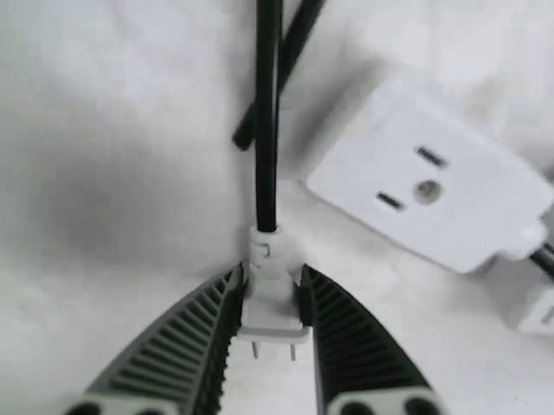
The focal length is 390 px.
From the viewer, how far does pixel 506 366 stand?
16.0cm

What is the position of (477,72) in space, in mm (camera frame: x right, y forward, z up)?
(49, 96, 34)

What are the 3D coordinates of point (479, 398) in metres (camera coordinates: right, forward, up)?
(0.089, 0.172, -0.083)

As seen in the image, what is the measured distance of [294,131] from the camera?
4.07 inches

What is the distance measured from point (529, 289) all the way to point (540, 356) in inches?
2.15

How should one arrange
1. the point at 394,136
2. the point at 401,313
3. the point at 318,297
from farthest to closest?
the point at 401,313, the point at 318,297, the point at 394,136

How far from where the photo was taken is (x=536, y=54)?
0.306ft

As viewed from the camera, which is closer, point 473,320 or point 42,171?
point 42,171

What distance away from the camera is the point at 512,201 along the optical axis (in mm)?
95

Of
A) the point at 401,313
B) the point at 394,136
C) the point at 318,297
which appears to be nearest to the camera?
the point at 394,136

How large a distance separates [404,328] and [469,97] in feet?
0.284

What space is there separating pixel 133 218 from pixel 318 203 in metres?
0.055

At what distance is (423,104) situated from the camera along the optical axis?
0.275 ft

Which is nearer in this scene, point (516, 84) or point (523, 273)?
point (516, 84)

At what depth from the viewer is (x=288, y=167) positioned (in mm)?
109

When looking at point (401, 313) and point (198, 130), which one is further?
point (401, 313)

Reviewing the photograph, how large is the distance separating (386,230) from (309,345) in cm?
7.2

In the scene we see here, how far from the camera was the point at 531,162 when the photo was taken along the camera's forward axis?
0.110m

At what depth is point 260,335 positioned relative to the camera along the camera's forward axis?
11.7cm

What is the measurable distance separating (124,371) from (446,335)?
0.117 meters

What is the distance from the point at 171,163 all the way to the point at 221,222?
23 millimetres

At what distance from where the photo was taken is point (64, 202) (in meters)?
0.113

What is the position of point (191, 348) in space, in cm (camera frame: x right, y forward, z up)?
(-2.1, 9.5, -3.4)
